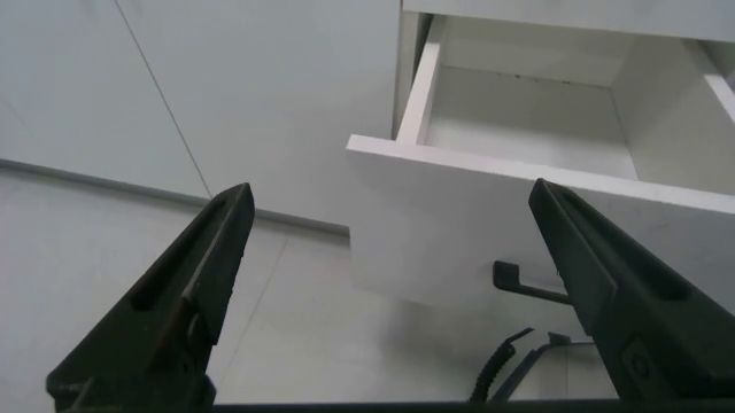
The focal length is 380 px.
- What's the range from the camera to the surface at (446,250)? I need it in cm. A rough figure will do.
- approximately 34 centimetres
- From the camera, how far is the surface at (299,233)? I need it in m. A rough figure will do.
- approximately 0.89 metres
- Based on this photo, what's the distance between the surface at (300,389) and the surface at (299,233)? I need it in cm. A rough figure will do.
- approximately 34 centimetres
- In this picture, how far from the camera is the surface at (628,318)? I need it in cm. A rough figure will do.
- approximately 8 centimetres
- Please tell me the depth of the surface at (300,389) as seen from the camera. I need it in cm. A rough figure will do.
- approximately 68 centimetres
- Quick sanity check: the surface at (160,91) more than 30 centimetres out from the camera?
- yep
